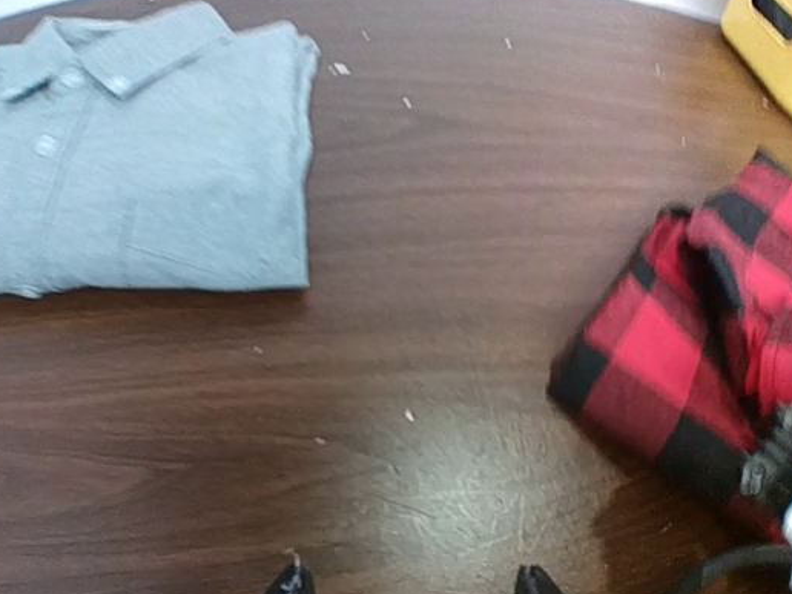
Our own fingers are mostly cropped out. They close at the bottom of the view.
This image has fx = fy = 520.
**Which is nearer to the fingertips of the gripper, the flannel at (745,309) or the grey collared shirt at (91,154)? Tell me briefly.**
The flannel is nearest.

